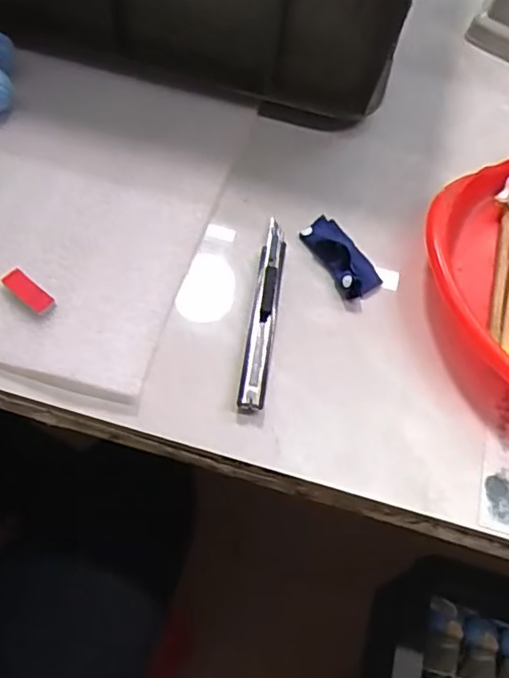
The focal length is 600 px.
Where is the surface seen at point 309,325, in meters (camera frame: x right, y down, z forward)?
(0.034, -0.008, 0.381)

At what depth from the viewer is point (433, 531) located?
0.332 metres

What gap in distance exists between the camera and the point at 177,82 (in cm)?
46.7

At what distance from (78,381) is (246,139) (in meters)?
0.237

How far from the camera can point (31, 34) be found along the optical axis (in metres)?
0.469

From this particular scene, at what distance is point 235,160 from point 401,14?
0.141m

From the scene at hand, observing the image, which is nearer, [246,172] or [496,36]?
[246,172]

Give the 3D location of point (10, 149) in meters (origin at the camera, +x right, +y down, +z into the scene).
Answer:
(-0.171, -0.132, 0.423)

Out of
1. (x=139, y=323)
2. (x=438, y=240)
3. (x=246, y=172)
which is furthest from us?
(x=246, y=172)

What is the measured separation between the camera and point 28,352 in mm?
336

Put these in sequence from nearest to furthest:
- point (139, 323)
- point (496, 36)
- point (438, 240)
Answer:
point (139, 323) < point (438, 240) < point (496, 36)

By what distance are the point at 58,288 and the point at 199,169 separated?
13.8cm

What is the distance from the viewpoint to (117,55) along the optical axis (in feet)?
1.531

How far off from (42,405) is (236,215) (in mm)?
184

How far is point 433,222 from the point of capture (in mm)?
406

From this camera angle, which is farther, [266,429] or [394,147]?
[394,147]

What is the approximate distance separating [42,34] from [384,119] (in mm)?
268

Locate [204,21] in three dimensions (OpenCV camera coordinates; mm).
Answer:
(-38, -238, 467)

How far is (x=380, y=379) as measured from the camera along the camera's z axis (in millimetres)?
365

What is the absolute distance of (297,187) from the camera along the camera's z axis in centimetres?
44.6

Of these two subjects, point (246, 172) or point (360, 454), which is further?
point (246, 172)

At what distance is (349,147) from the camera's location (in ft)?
1.527

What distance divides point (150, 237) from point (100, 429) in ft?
0.445
